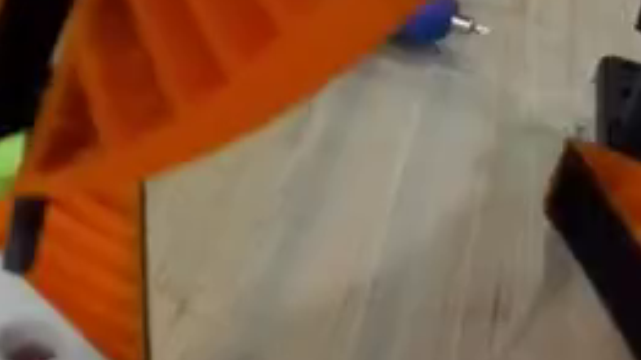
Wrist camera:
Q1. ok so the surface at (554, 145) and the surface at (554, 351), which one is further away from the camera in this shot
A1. The surface at (554, 145).

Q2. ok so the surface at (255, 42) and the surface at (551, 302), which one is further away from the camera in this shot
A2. The surface at (551, 302).

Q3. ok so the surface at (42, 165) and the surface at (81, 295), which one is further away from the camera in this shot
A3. The surface at (81, 295).

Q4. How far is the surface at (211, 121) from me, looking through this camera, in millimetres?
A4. 113 millimeters.

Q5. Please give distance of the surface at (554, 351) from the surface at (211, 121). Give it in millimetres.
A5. 322 millimeters.

